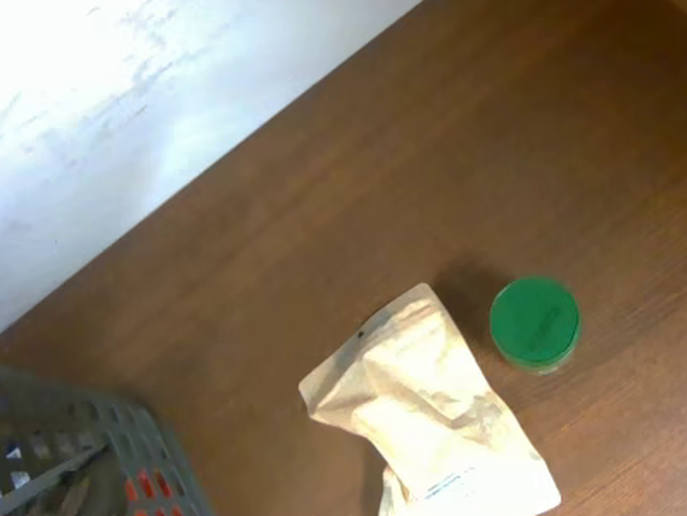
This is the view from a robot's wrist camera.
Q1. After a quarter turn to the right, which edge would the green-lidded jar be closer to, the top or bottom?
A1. Bottom.

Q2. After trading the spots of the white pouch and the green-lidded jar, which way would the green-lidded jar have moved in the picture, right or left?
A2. Left.

